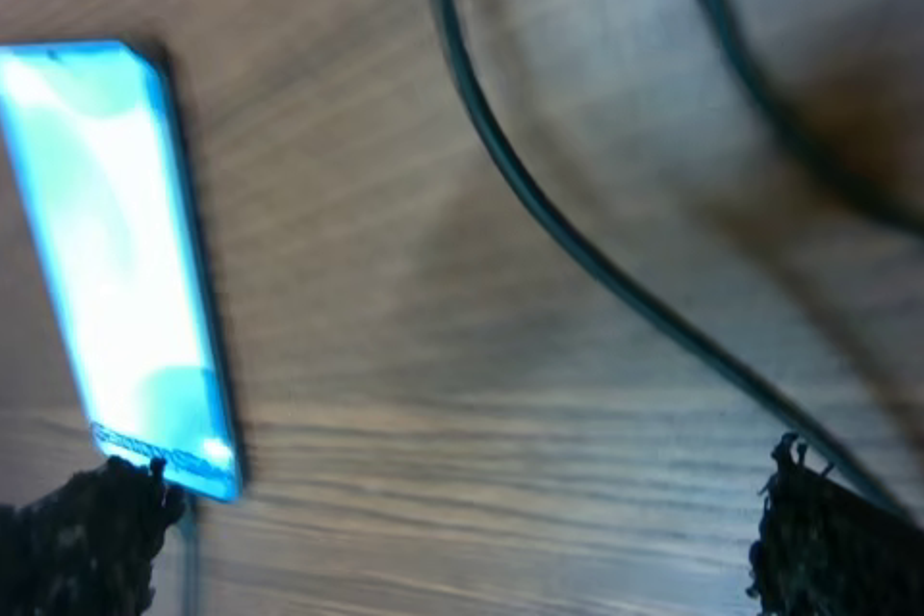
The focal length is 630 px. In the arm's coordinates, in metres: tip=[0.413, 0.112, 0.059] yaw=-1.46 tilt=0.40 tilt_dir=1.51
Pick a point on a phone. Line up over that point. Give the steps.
Phone: at (77, 89)
Where the gripper would land: (576, 318)
Offset right in the image ≈ -0.152 m
Offset up in the image ≈ 0.049 m
Image right, in the arm's axes = (cos(yaw), sin(yaw)) = (cos(-1.46), sin(-1.46)) = (0.111, -0.994)
Image up, in the arm's axes = (-sin(yaw), cos(yaw)) = (0.994, 0.111)
Move = offset right × image right + offset up × image up = -0.152 × (0.111, -0.994) + 0.049 × (0.994, 0.111) = (0.032, 0.157) m
Target = tip + move = (0.413, 0.112) + (0.032, 0.157) = (0.445, 0.269) m
Length of the move = √(0.032² + 0.157²) = 0.160 m
Already lined up (within 0.02 m)? 0.160 ≥ 0.02, so no
